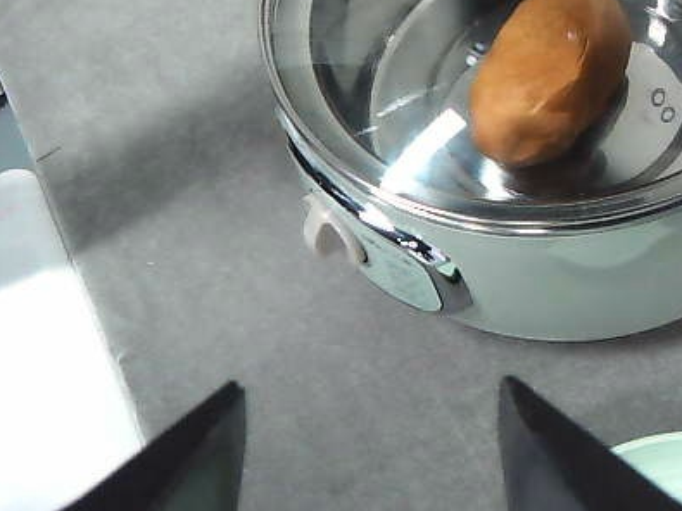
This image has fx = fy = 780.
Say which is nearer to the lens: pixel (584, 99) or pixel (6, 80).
Pixel (584, 99)
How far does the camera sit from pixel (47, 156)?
52.7 cm
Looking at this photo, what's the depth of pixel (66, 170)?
51.9 cm
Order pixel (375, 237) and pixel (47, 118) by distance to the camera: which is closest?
Pixel (375, 237)
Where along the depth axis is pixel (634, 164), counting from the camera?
37.0 cm
